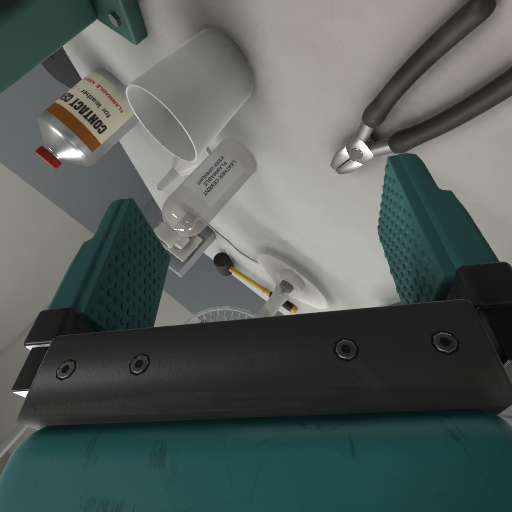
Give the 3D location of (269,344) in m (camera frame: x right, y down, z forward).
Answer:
(0.003, 0.018, 0.065)

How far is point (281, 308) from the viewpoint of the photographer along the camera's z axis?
1.210m

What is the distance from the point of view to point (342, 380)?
5.7 cm

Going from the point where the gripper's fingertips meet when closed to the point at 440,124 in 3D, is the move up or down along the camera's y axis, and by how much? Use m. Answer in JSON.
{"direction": "up", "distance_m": 0.070}

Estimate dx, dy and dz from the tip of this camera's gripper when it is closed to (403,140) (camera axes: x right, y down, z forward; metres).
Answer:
(0.108, -0.069, 0.105)

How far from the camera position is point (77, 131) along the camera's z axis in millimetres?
488

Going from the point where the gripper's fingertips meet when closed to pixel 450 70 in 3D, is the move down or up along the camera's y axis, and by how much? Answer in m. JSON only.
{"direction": "up", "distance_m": 0.096}

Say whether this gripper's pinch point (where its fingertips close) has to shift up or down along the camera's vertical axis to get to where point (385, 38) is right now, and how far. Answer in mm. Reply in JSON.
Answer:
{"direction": "up", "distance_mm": 122}

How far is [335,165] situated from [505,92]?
150 mm

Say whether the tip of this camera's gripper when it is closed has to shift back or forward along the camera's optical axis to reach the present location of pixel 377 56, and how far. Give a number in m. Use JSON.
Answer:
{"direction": "forward", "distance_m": 0.083}

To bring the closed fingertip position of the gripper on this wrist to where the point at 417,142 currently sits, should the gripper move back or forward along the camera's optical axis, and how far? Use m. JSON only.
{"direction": "forward", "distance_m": 0.099}

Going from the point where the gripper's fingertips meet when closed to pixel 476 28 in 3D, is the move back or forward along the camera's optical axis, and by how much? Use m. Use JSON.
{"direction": "forward", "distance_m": 0.038}

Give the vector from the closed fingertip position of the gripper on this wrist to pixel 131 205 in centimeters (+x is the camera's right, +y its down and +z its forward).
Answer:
(-5.0, -0.3, -0.8)

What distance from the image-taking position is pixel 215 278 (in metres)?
2.929

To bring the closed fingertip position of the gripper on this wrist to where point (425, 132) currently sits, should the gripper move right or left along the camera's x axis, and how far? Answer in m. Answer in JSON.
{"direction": "right", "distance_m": 0.116}

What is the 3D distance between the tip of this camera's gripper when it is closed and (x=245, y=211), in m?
0.493

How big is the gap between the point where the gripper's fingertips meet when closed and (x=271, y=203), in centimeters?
38.7

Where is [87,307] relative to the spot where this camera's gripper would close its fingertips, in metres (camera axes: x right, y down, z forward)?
(-0.051, 0.032, -0.039)
